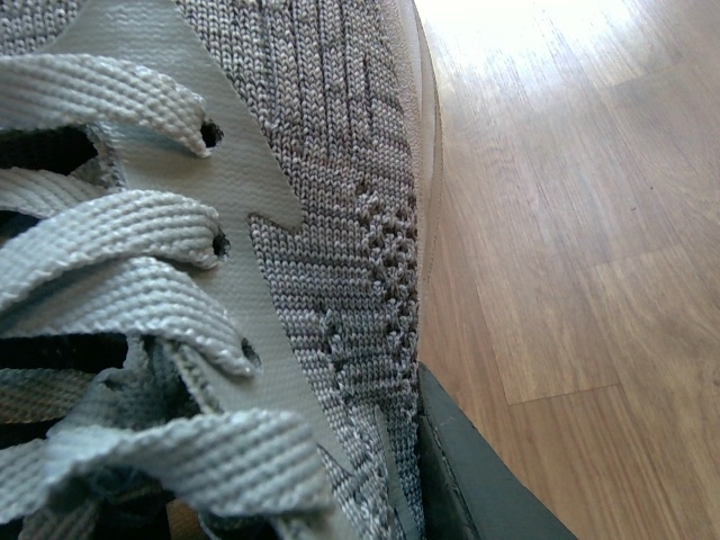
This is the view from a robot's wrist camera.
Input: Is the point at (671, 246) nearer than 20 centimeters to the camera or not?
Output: no
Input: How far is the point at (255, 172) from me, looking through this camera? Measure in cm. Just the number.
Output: 7.1
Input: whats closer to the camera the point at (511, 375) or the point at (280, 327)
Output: point at (280, 327)
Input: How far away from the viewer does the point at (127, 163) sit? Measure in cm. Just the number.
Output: 6.3
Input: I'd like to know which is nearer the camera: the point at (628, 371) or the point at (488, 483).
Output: point at (488, 483)
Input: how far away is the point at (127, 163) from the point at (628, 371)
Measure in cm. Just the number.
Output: 49.0
